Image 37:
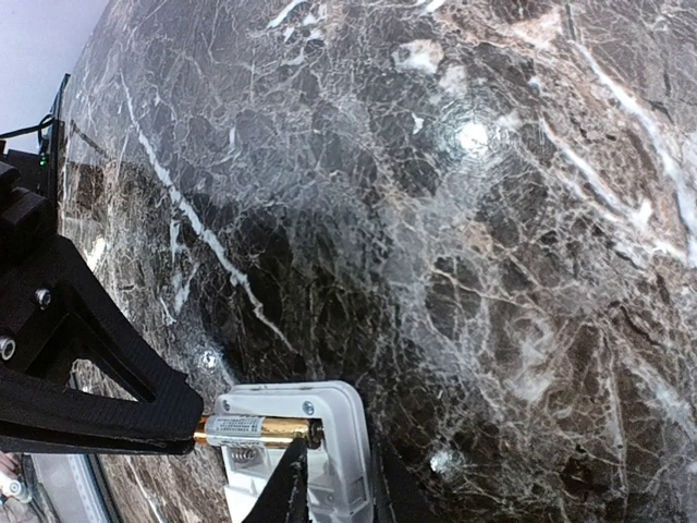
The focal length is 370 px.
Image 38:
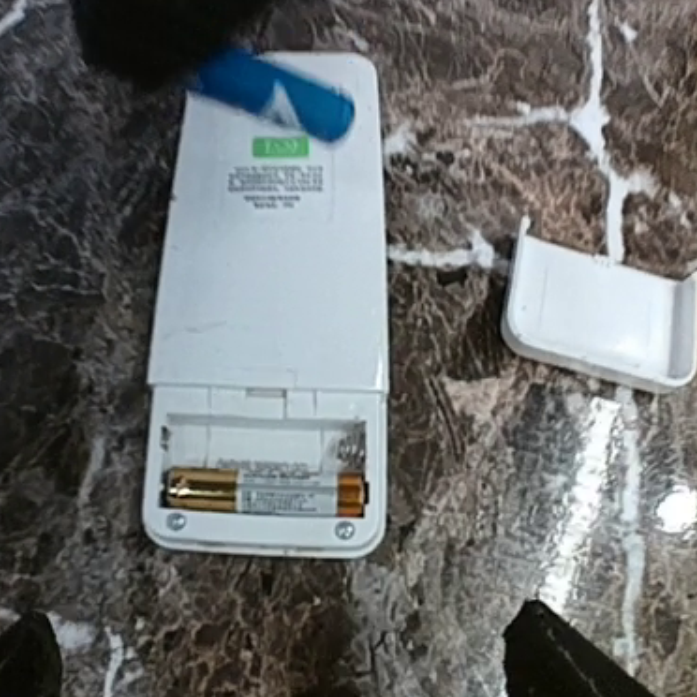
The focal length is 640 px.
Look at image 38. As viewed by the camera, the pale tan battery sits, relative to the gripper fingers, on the left.
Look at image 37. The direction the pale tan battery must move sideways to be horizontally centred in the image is right.
